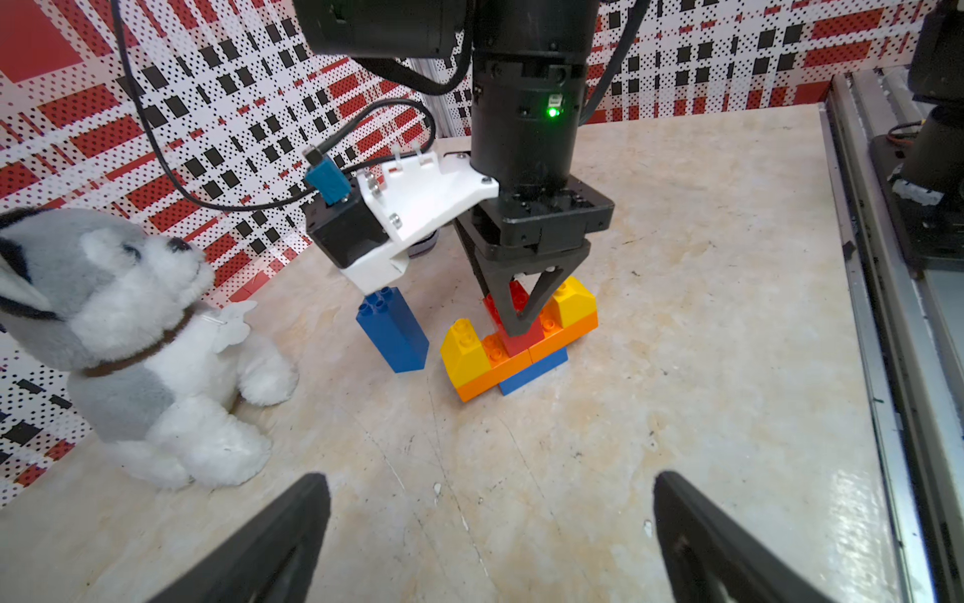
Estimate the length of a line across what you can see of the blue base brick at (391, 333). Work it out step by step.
Actual span ≈ 4.2 cm
Edge pixels: (374, 344), (415, 320)
Span in the image = √((415 − 374)² + (344 − 320)²) = 48 px
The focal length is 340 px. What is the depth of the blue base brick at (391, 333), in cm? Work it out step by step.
Depth = focal length × actual span ÷ span in the image = 340 × 4.2 ÷ 48 = 29.8 cm
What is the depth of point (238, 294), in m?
0.566
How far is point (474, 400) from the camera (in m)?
0.293
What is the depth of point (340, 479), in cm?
27.7
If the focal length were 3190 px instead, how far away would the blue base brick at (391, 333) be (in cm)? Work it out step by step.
Depth = focal length × actual span ÷ span in the image = 3190 × 4.2 ÷ 48 = 279.1 cm
